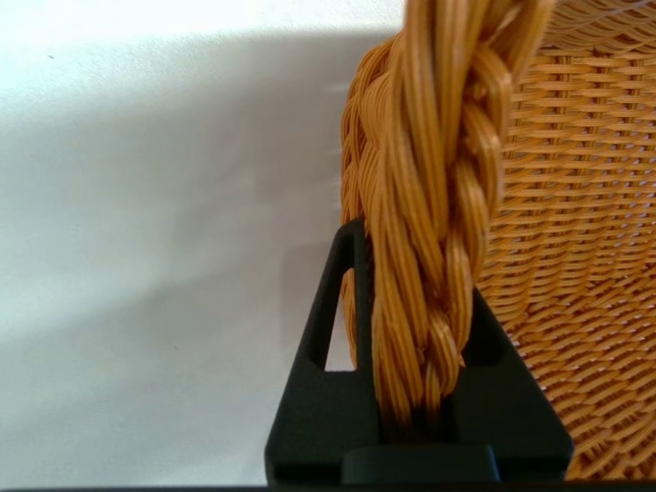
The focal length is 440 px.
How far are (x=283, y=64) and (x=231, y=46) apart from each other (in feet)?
0.055

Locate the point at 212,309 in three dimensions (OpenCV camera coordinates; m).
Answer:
(-0.040, 0.022, 0.155)

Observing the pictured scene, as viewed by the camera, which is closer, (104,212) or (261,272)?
(104,212)

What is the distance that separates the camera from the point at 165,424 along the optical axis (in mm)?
160

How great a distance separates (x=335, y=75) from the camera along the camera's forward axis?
0.150 metres

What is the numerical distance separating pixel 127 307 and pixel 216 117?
0.215ft

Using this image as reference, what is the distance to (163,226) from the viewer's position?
0.460 feet

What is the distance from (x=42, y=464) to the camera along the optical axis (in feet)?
0.476

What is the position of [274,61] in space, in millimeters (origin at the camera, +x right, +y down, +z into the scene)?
(-17, -58, 140)

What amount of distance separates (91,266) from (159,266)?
0.019 meters

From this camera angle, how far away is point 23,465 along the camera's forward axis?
14.3 cm

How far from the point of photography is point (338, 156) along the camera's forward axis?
0.522 ft

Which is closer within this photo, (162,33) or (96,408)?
(162,33)

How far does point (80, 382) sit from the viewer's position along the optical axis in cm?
14.3

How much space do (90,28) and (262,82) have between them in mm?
47

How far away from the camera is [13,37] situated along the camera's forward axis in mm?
112

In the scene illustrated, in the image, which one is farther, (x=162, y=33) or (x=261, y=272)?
(x=261, y=272)

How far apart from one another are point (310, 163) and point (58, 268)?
0.272 feet

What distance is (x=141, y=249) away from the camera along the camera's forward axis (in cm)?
13.9

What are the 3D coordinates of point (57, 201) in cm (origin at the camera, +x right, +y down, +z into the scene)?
(-7.4, -1.2, 12.6)

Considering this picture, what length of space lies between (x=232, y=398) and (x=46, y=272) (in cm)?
7.8
